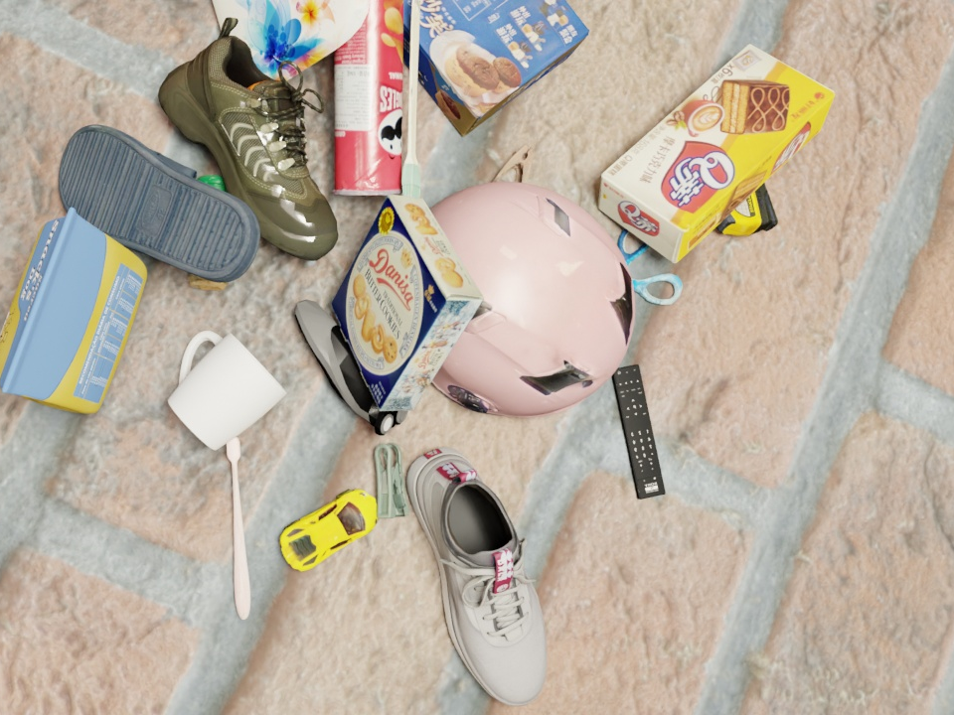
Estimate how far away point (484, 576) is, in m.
0.823
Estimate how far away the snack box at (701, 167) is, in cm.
95.2
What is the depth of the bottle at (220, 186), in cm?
90.6
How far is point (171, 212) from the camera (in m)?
0.822
